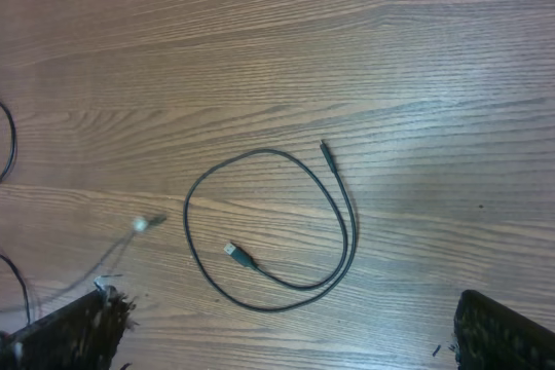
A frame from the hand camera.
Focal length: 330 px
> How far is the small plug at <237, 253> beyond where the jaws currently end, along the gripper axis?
281 mm forward.
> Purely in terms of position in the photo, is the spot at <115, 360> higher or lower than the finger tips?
In the photo, the spot at <115, 360> appears lower than the finger tips.
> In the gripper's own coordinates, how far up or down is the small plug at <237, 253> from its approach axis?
Shift 189 mm down.
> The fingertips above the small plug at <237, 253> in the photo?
No.
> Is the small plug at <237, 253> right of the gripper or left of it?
It's left for the small plug at <237, 253>.
